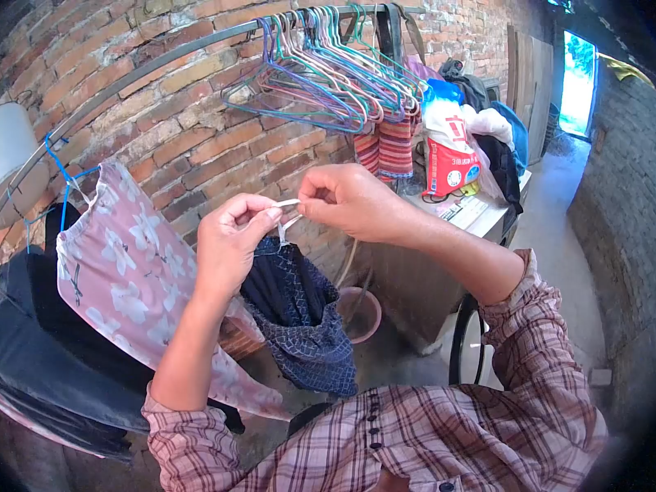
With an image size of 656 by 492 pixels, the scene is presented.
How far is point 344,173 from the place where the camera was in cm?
22.8

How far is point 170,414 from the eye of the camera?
216 millimetres

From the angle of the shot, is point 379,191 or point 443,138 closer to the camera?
point 379,191

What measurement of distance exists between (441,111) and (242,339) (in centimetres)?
142.3

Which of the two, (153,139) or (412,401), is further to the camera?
(153,139)

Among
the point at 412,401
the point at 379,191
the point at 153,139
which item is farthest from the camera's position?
the point at 153,139

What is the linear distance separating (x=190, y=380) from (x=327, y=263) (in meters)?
1.145

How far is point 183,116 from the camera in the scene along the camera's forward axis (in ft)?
1.885

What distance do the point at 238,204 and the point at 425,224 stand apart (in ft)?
0.608

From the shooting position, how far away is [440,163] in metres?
0.767

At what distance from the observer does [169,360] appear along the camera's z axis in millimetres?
230

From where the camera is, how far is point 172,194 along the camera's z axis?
68.1 centimetres

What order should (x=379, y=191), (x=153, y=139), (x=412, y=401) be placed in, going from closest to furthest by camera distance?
(x=379, y=191) < (x=412, y=401) < (x=153, y=139)

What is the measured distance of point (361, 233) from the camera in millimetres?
229

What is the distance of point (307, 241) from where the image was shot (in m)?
1.178

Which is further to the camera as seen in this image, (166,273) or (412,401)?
(166,273)

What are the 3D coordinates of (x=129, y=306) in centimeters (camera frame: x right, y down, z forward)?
(-36.7, 12.0, 35.5)

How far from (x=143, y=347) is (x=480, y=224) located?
3.144 ft

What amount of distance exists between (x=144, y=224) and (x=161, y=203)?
201mm

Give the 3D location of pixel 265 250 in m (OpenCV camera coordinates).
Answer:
(-0.070, 0.005, 0.278)

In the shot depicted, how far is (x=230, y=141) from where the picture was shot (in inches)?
27.76

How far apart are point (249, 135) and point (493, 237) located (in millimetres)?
893

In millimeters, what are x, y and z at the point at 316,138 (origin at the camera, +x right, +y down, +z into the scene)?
(-40, -405, 890)
